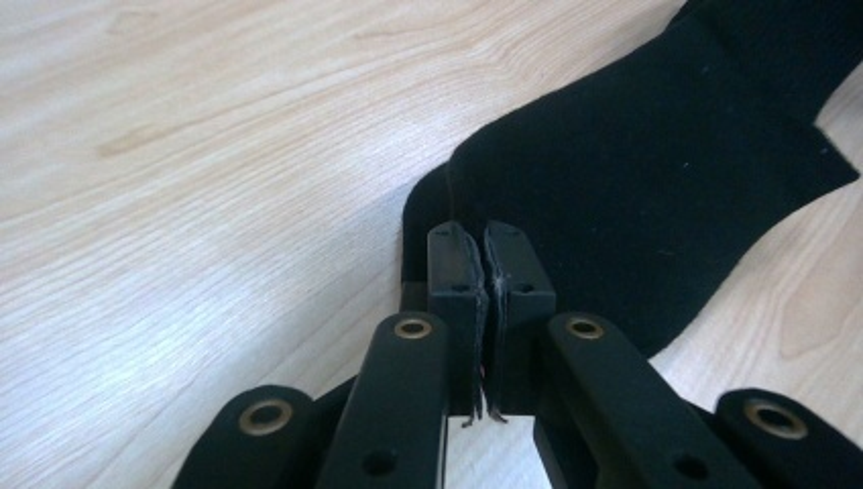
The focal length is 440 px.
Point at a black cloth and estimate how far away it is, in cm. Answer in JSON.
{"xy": [652, 166], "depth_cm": 17.9}
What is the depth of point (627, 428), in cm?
5.2
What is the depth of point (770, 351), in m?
0.172
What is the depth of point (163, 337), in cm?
13.9
